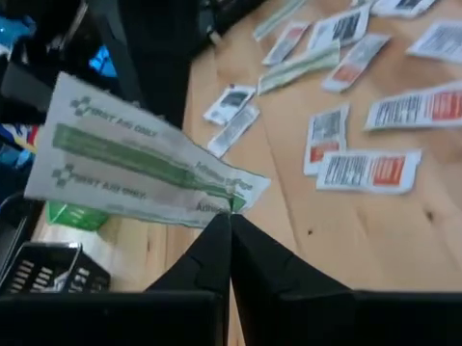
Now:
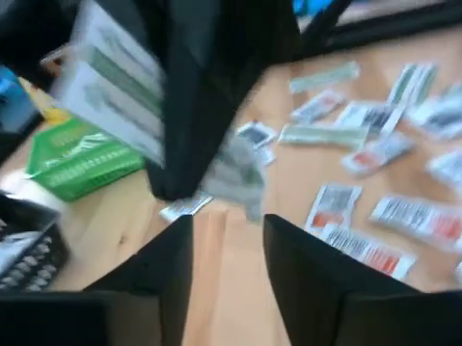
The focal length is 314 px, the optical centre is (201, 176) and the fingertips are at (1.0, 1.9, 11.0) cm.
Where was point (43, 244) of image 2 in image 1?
[80, 276]
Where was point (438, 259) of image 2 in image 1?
[445, 143]
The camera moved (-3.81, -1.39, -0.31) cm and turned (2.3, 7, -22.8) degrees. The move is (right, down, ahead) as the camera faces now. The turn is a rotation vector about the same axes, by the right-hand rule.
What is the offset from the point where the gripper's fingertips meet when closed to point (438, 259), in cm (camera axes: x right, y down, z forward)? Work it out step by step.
Match in image 1: (445, 143)
Lens distortion: small
Corrected for the turn = (445, 143) rotated by (-2.3, -7, 22.8) degrees = (382, 240)
Parallax in x = 382 - 438 = -56 px
Pixels from centre = 382 - 201 = 181 px
Depth = (focal length * move right - pixels from centre * move ahead) / parallax = (314 * (-3.81) - 181 * (-0.31)) / (-56) = (-1196.34 - (-56.11)) / (-56) = -1140.23 / (-56) = 20.4 cm
Right of the camera ≈ 15.6 cm
Down from the camera ≈ 5.5 cm
From the fingertips = (right, down, depth) - fingertips = (15.6, 5.5, 20.4) - (1.0, 1.9, 11.0) = (14.6, 3.6, 9.4) cm
Would the fingertips close on that exact spot? no
